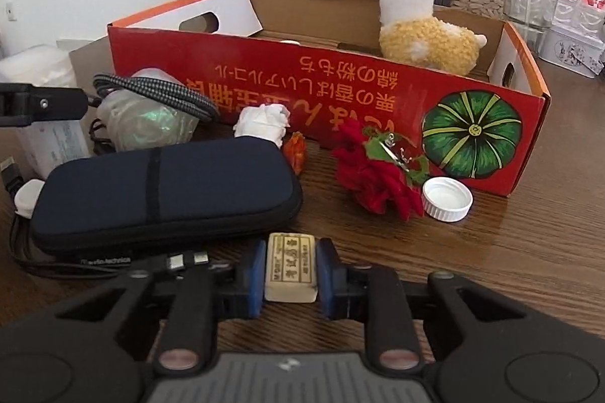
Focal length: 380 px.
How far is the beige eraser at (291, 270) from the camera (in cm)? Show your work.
Real size ≈ 2.5 cm
Edges: (291, 232), (291, 302)
Size in the image = 302 - 232 = 70 px
Depth = focal length · real size / size in the image = 380 · 2.5 / 70 = 13.6 cm
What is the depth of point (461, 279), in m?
0.084
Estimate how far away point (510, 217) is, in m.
0.197
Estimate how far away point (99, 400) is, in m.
0.041
